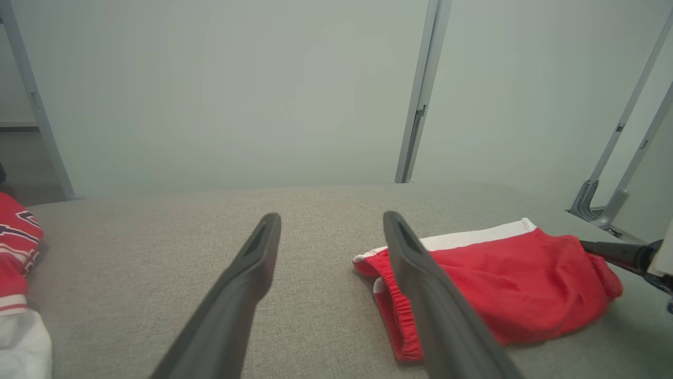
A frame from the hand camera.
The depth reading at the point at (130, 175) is 64.6 centimeters.
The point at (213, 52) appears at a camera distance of 58.0 centimeters.
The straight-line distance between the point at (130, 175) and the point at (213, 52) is 37.6 centimeters.
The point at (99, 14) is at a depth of 49.3 centimeters.
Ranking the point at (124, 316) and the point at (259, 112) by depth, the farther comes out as the point at (259, 112).
